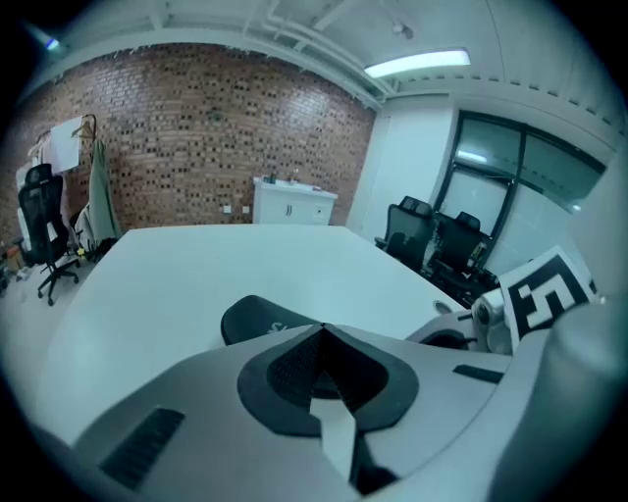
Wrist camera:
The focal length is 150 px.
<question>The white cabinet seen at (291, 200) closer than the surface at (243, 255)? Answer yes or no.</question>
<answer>no</answer>
